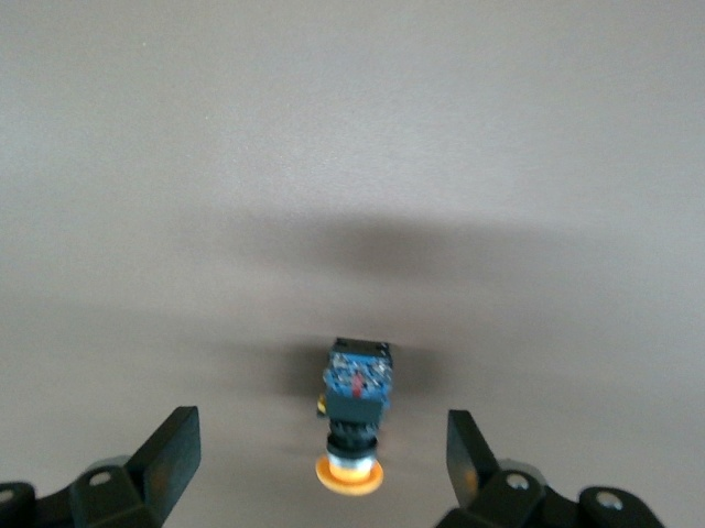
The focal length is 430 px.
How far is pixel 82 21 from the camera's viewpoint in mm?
235

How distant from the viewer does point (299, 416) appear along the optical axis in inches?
10.27

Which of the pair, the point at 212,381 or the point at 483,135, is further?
the point at 212,381

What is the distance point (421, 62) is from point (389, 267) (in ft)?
0.366

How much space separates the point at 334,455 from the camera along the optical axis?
232 mm

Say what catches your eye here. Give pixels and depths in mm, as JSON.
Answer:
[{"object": "button", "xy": [355, 414], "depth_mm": 223}]

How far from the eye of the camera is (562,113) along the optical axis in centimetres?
22.2

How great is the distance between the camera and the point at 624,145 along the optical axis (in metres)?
0.222

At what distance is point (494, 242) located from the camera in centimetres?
23.5

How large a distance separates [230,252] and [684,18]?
0.266m

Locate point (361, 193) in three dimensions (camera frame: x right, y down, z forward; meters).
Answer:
(0.004, -0.040, 0.237)

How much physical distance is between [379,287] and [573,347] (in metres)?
0.115

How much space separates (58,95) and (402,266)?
220 millimetres

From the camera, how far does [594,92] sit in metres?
0.220

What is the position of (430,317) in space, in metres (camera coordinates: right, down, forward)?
(0.043, 0.030, 0.245)

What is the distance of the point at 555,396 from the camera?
0.246 meters

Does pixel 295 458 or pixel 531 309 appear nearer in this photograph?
pixel 531 309

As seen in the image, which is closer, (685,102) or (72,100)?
(685,102)
